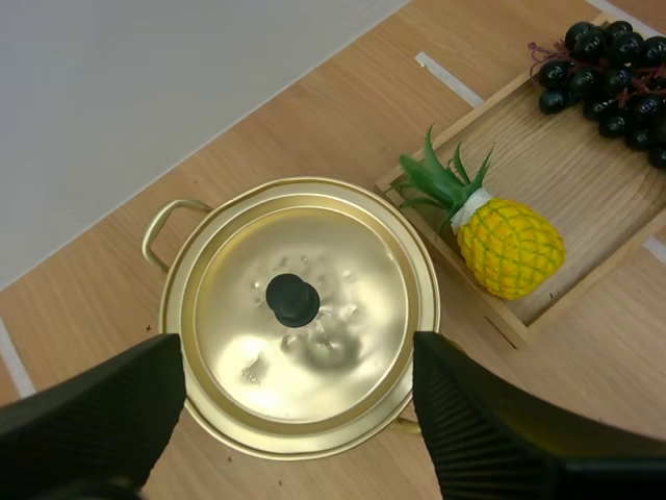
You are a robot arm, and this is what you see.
[INFO] the knob grasp width: 34 mm
[INFO] the knob depth: 218 mm
